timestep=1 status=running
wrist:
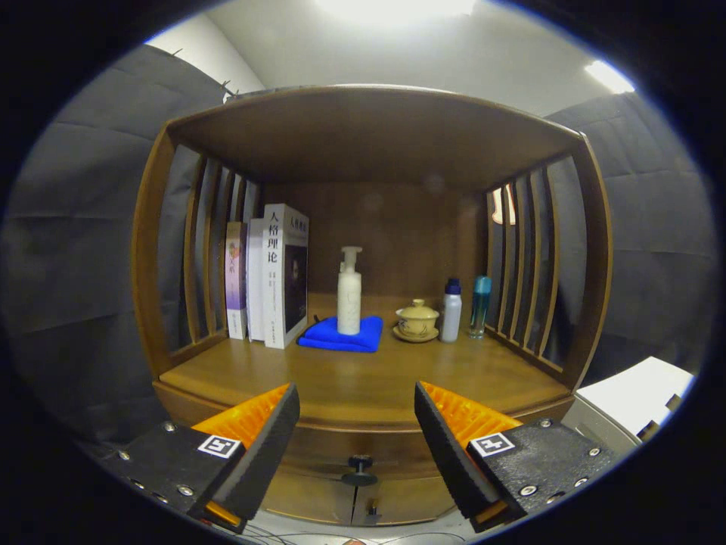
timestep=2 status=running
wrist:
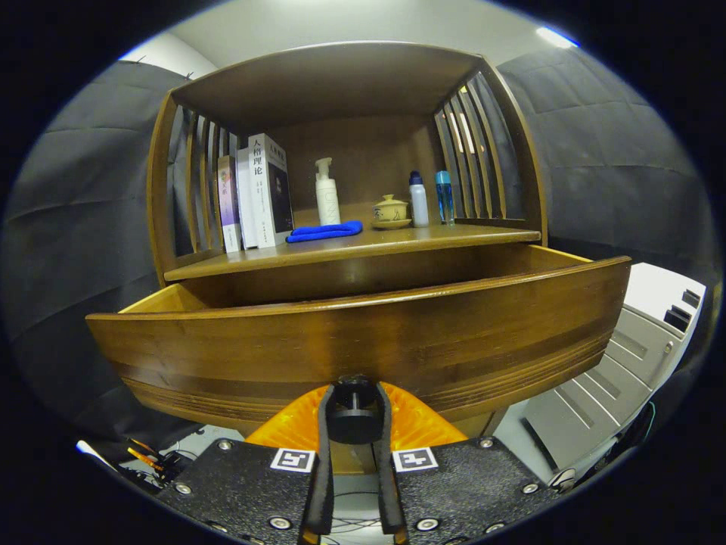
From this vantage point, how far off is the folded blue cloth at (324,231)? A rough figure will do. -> Around 46cm
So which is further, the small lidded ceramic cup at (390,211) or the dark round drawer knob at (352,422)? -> The small lidded ceramic cup
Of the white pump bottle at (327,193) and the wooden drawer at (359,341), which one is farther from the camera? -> The white pump bottle
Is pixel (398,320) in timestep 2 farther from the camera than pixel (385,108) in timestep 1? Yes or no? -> No
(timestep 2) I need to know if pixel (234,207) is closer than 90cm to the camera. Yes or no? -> Yes
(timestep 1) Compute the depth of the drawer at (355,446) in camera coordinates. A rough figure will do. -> Around 18cm
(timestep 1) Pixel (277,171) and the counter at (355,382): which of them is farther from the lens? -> Pixel (277,171)
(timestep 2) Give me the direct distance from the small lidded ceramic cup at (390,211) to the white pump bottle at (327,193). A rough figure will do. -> Around 14cm
